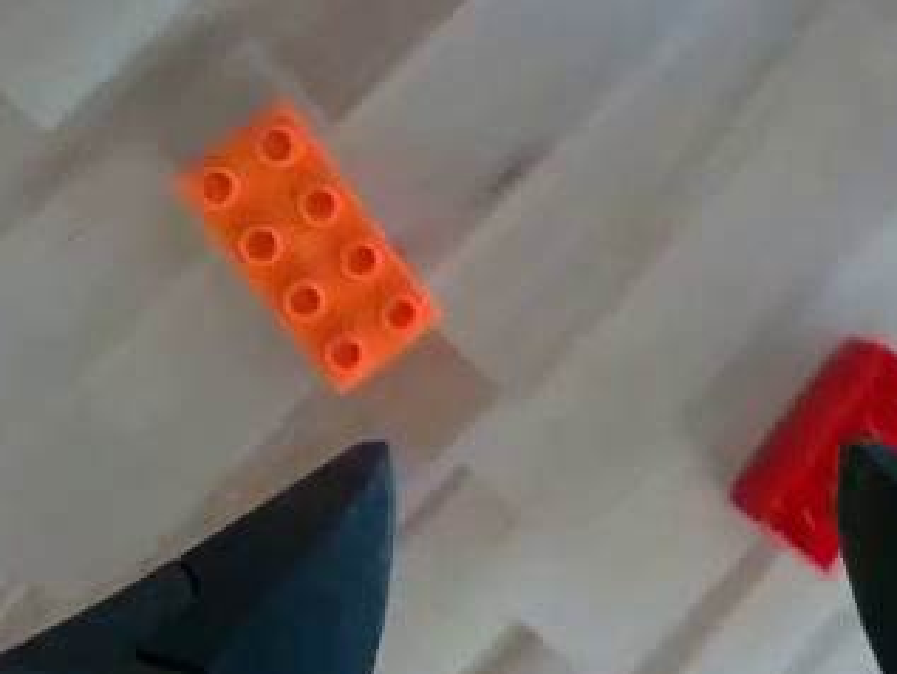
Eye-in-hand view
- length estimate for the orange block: 0.063m
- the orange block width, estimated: 0.030m
